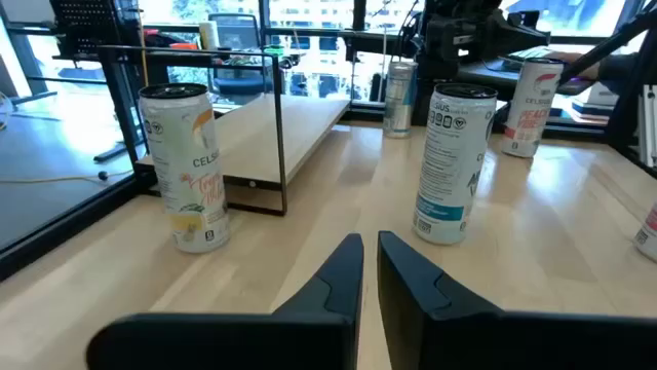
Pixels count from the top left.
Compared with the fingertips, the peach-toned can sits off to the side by 131 mm to the left.
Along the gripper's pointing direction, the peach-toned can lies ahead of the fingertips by 174 mm.
